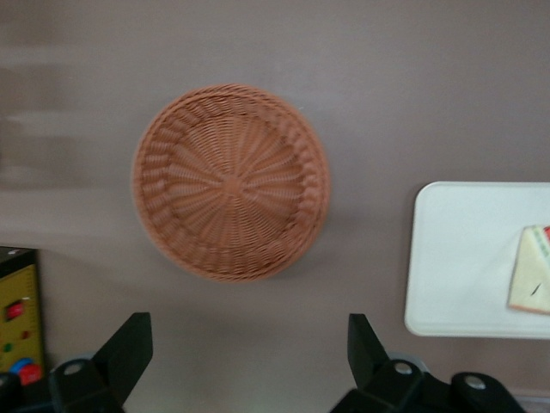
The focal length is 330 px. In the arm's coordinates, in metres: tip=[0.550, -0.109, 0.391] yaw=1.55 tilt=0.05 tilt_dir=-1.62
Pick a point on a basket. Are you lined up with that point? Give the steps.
Basket: pixel (232, 185)
Going straight down, the gripper lands at: (279, 205)
Gap right in the image ≈ -0.076 m
Gap up in the image ≈ 0.031 m
Image right, in the arm's axes = (cos(yaw), sin(yaw)) = (cos(1.55), sin(1.55)) = (0.021, 1.000)
Image up, in the arm's axes = (-sin(yaw), cos(yaw)) = (-1.000, 0.021)
Move = gap right * image right + gap up * image up = -0.076 * (0.021, 1.000) + 0.031 * (-1.000, 0.021) = (-0.033, -0.075) m
Target = tip + move = (0.550, -0.109) + (-0.033, -0.075) = (0.517, -0.184) m
Distance to move = sqrt((-0.033)^2 + (-0.075)^2) = 0.082 m
Lined up (within 0.02 m)? 0.082 >= 0.02, so no
